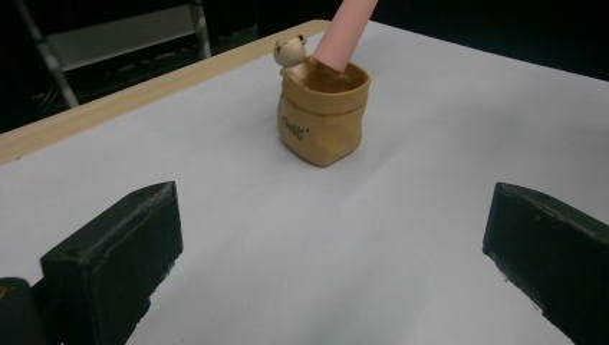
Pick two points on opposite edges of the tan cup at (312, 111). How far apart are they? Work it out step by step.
True span ≈ 7.6 cm
Endpoints: (279, 106), (361, 119)
Span in pixels = sqrt((361 - 279)^2 + (119 - 106)^2) = 83 px
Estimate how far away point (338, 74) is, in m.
0.274
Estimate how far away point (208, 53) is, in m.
1.885
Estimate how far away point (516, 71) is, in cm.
47.2
